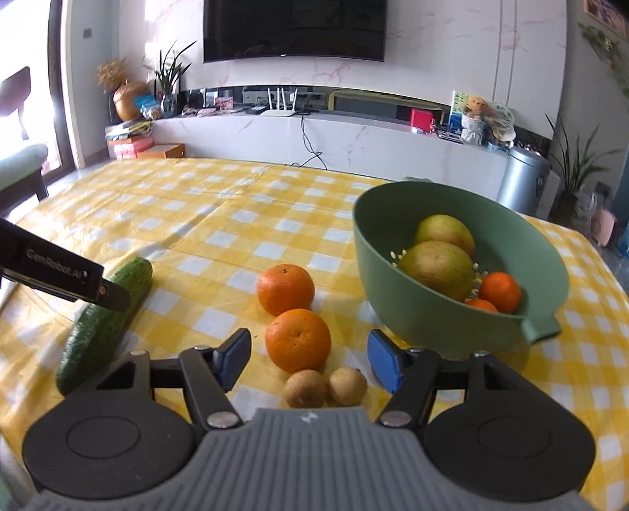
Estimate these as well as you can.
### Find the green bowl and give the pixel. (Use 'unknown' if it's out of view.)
(393, 299)

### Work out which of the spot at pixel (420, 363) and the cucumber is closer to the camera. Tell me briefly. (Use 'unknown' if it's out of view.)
That's the spot at pixel (420, 363).

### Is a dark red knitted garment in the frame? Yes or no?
No.

